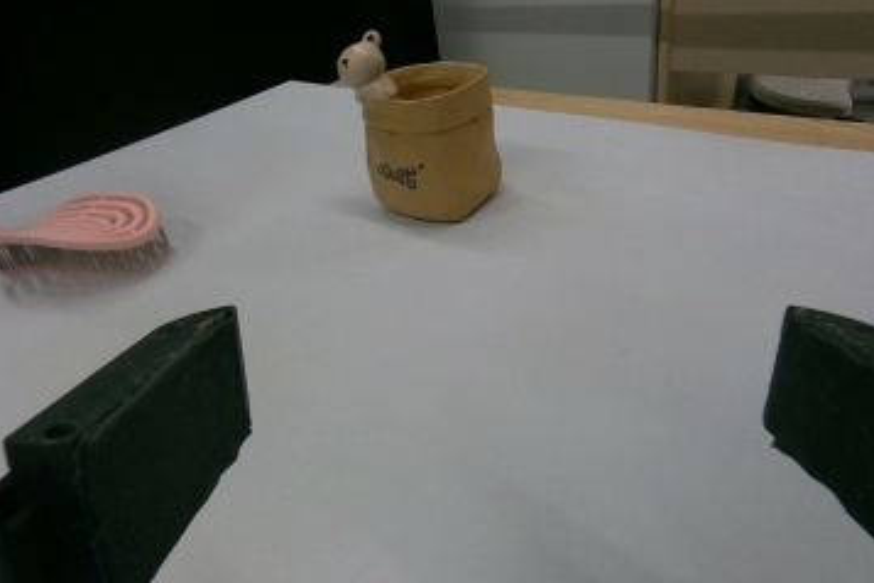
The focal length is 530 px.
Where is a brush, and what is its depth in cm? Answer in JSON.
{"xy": [99, 233], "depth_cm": 33.0}
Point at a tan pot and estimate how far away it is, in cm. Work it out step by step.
Location: (434, 160)
Opposite edges: (368, 149), (493, 136)
Size in pixels = √((493 - 368)² + (149 - 136)²) = 126 px
Physical size ≈ 7.4 cm
Depth = focal length × physical size / size in pixels = 530 × 7.4 / 126 = 31.1 cm
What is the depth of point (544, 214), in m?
0.32
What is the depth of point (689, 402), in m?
0.19
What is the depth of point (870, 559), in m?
0.14
